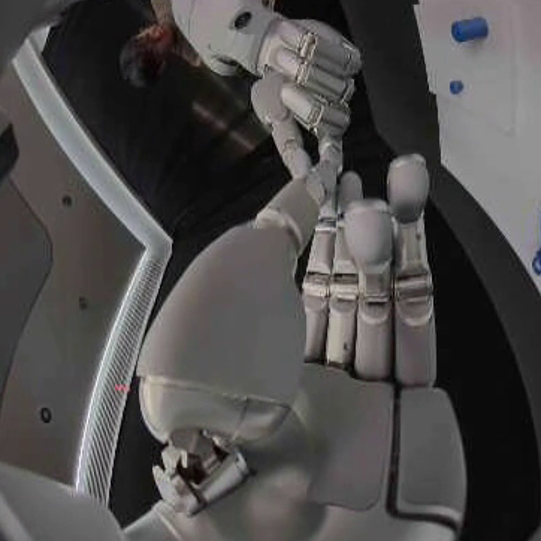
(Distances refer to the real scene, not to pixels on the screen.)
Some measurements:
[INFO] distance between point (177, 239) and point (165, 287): 42 cm.
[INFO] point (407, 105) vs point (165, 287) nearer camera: Point (407, 105).
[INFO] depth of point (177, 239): 178 cm.
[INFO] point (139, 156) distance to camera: 125 cm.
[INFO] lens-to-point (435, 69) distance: 16 cm.
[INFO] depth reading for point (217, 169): 130 cm.
